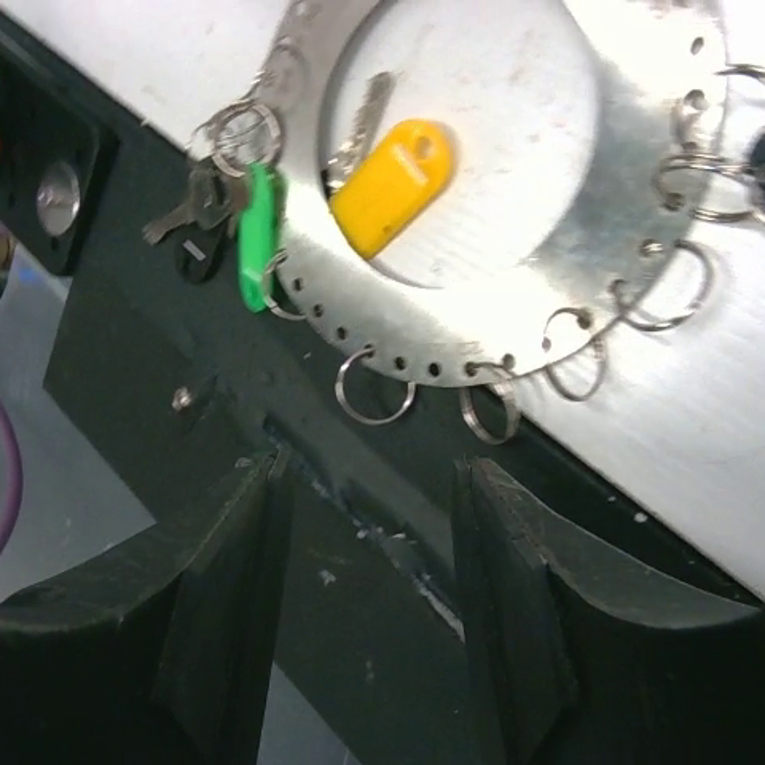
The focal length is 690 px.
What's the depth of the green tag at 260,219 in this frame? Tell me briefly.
0.225 m.

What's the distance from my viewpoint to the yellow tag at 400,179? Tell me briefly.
Approximately 0.198 m.

